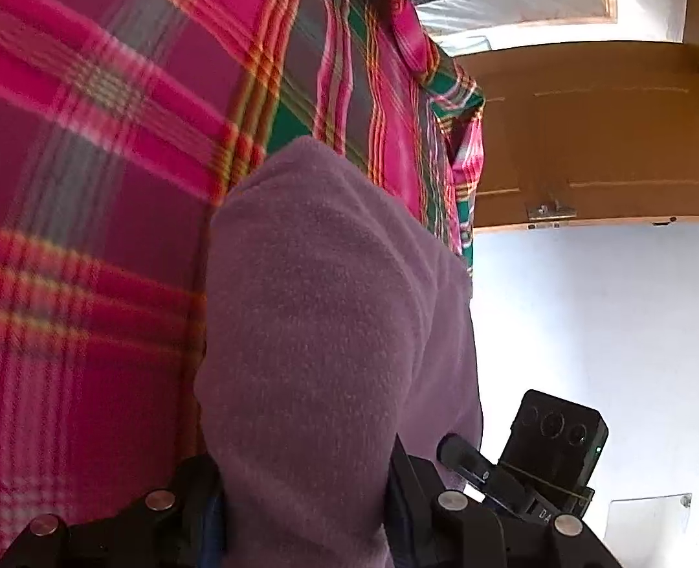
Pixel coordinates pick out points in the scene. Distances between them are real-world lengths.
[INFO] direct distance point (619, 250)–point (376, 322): 66.2 in.
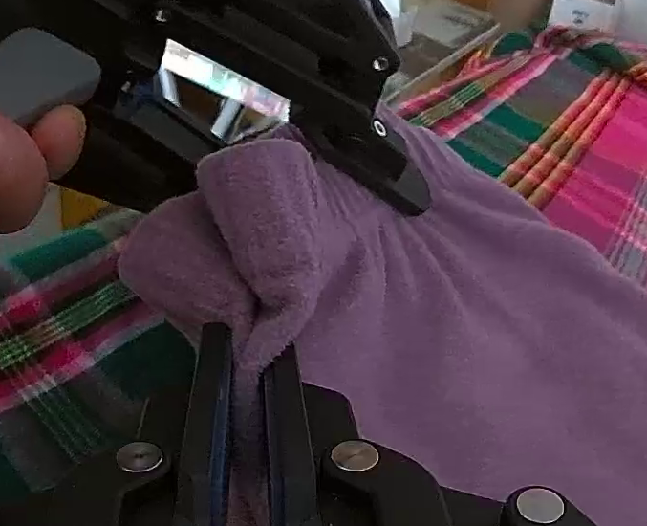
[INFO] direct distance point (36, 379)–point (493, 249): 6.2 in.
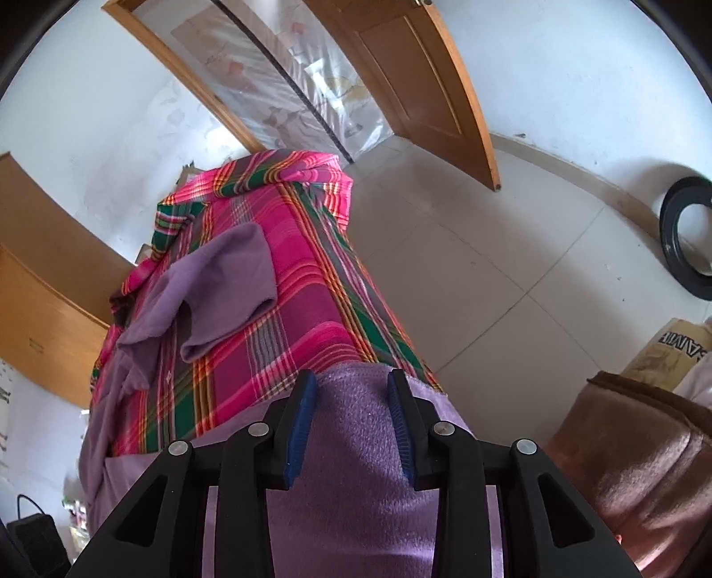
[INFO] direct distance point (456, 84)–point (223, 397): 41.4 in.
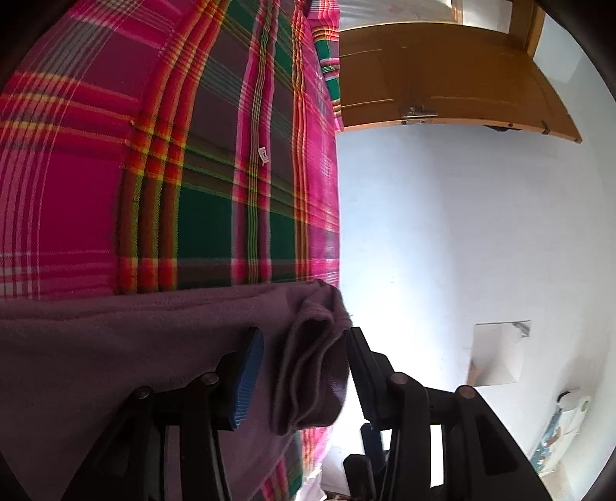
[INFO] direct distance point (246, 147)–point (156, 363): 5.4 in.
